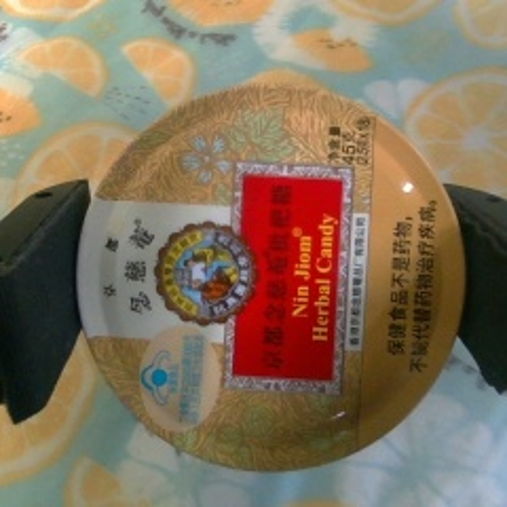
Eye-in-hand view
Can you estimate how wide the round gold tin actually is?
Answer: about 6.2cm
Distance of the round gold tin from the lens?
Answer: about 7.3cm
